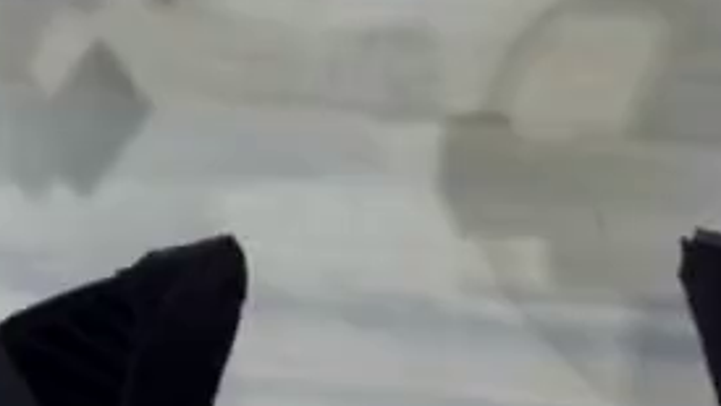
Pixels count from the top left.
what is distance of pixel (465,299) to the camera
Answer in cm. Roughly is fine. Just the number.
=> 50
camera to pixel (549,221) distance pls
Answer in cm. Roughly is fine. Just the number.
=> 48
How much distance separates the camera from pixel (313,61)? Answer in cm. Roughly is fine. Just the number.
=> 49
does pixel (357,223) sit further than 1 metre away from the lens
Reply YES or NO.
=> NO.
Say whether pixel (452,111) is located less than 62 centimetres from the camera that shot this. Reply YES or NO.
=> YES.
